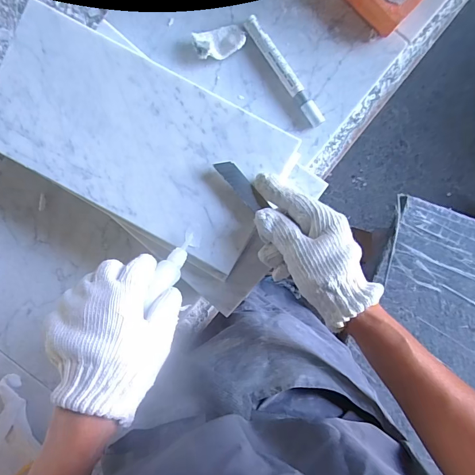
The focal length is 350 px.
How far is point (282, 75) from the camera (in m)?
0.40
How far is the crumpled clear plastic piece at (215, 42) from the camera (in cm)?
41.4
